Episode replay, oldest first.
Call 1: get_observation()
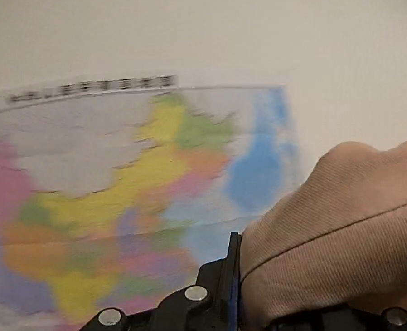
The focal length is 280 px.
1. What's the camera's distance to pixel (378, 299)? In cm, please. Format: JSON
{"value_cm": 6.2}
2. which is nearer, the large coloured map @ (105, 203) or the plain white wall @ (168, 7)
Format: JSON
{"value": "large coloured map"}
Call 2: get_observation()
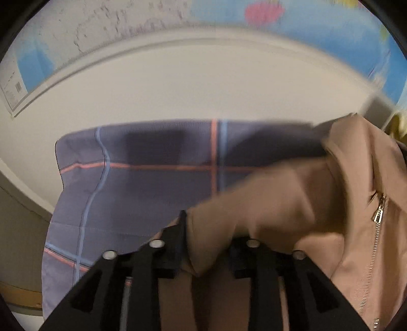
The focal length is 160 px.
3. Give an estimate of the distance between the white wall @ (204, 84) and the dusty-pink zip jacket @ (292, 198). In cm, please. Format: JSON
{"value_cm": 11.3}
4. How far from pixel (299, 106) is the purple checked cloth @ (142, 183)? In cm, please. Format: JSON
{"value_cm": 18.6}
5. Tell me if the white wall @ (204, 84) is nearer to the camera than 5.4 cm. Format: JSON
{"value": false}
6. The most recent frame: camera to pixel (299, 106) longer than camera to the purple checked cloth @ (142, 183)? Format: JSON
{"value": false}
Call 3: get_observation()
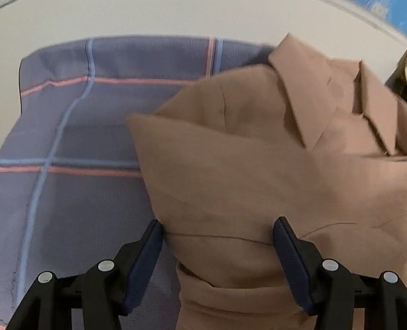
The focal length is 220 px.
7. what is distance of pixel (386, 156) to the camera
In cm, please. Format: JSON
{"value_cm": 20.5}
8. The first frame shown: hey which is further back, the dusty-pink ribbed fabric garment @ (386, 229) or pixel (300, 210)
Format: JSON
{"value": "pixel (300, 210)"}
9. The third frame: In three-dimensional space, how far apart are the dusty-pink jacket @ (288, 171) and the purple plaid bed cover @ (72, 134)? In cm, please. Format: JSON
{"value_cm": 19.5}
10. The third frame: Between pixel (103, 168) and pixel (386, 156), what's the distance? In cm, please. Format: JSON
{"value_cm": 31.2}
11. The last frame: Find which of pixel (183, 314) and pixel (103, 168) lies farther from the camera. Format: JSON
{"value": "pixel (103, 168)"}
